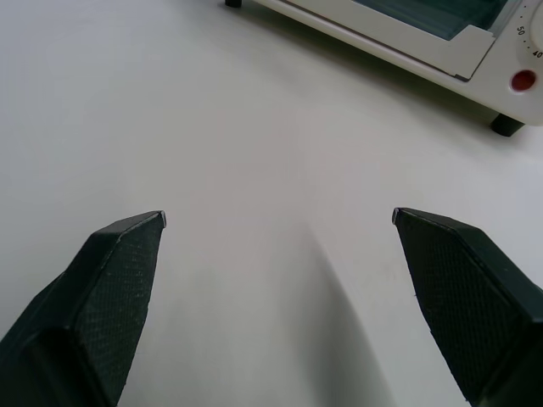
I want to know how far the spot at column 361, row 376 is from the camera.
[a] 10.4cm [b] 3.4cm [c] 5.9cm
a
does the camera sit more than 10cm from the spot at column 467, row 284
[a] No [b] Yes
a
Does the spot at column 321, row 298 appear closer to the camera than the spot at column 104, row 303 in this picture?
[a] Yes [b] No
b
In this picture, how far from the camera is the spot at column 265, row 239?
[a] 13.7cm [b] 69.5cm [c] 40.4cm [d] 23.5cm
a
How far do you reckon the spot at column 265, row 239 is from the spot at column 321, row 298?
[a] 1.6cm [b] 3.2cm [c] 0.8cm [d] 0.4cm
b
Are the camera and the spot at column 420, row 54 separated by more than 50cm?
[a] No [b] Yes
a
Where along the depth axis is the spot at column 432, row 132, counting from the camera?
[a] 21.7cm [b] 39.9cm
a
